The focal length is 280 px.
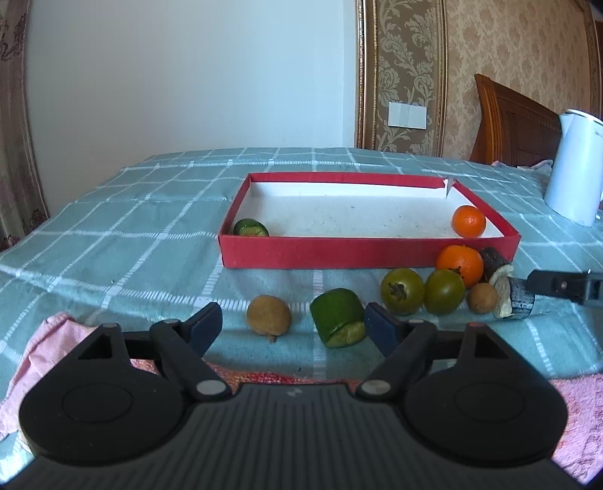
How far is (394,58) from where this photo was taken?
779mm

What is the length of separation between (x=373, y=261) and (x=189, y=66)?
34.06 inches

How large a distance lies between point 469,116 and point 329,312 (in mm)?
1276

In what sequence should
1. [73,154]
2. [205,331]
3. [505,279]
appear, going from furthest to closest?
1. [73,154]
2. [505,279]
3. [205,331]

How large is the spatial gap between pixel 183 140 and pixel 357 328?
2.917ft

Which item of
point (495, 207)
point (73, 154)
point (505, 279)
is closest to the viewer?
point (505, 279)

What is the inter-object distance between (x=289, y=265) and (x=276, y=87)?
789 millimetres

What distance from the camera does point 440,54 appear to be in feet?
2.606

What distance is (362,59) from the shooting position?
757 mm

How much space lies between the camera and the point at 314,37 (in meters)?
0.770

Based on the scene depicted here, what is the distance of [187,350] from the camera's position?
7.7 cm

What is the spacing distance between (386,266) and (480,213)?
0.156 m

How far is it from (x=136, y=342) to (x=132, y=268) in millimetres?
188

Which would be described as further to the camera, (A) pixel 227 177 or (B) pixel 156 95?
(B) pixel 156 95

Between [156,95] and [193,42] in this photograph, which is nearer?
[193,42]

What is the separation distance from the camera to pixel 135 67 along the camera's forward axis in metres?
0.693

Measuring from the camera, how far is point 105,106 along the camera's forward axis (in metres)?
0.724

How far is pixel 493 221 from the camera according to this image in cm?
28.5

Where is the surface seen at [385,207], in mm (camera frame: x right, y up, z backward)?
(124, 43, -362)

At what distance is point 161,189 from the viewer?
1.435 feet

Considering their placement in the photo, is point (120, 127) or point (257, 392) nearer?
point (257, 392)

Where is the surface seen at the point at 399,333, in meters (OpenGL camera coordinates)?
(0.043, -0.039, -0.104)

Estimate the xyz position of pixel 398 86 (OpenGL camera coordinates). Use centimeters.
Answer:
(36.8, 53.4, -83.1)
